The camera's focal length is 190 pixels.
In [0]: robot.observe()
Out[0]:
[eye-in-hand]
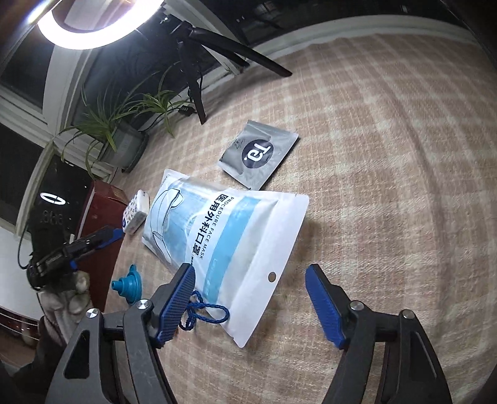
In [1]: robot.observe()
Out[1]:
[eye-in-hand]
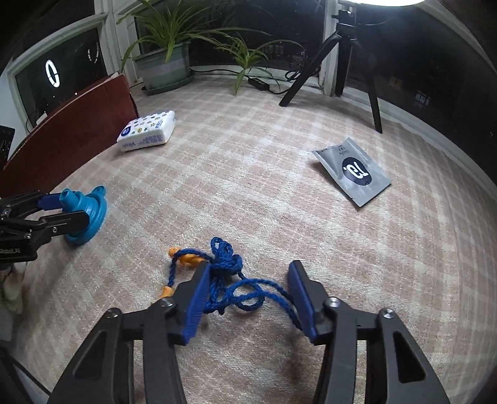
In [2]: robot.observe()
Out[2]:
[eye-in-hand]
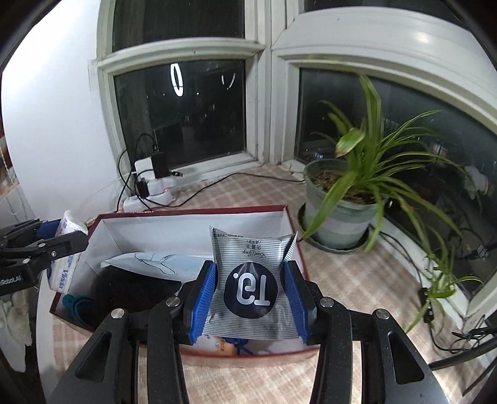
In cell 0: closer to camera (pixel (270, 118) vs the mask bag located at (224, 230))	The mask bag located at (224, 230).
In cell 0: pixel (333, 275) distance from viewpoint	12.4 centimeters.
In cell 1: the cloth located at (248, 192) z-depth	16.6 centimeters.
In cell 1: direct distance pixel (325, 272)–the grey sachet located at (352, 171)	11.4 centimeters.
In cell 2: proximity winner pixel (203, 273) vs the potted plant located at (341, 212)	Pixel (203, 273).
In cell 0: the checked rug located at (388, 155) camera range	12.3 centimeters.
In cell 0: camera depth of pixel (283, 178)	17.5 centimeters.
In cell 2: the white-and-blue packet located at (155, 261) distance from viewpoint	21.7 centimeters.
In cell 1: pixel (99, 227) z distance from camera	14.7 centimeters.
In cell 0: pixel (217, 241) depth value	16.8 centimeters.
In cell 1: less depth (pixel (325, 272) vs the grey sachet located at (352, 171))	Pixel (325, 272).
